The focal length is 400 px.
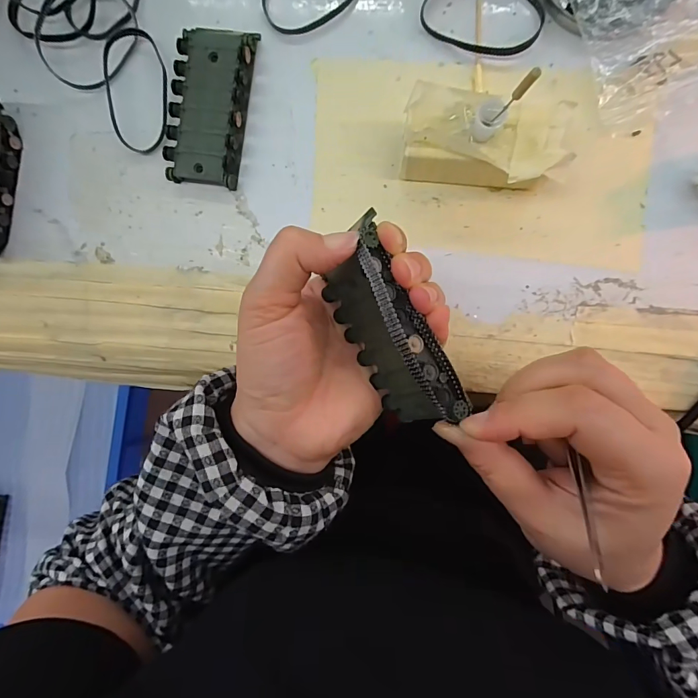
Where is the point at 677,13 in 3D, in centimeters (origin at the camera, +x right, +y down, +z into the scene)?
(17.6, -18.0, 21.4)

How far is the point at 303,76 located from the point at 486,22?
0.113 m

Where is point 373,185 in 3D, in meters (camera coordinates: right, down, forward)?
(0.015, -0.100, 0.244)

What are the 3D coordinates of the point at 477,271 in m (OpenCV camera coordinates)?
(0.077, -0.046, 0.239)

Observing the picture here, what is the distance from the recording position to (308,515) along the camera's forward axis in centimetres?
18.4

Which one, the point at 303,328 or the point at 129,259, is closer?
the point at 303,328

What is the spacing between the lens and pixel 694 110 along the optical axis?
0.733 feet

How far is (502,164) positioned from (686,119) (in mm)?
118

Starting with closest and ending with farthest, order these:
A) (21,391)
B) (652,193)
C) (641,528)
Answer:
(641,528), (652,193), (21,391)

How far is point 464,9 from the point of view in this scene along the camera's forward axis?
0.236m

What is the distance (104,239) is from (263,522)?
0.211 m

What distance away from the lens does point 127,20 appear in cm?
24.8

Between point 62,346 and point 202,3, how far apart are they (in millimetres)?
236

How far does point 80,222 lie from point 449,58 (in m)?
0.254

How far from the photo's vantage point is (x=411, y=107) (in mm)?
200

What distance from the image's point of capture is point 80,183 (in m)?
0.257

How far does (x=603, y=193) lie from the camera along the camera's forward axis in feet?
0.762

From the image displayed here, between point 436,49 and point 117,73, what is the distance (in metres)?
0.197

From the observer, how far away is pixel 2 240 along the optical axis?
0.262m

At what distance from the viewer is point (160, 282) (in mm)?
252

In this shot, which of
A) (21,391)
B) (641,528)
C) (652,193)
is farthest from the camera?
(21,391)

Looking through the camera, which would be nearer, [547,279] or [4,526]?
[547,279]

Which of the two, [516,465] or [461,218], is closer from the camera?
[516,465]
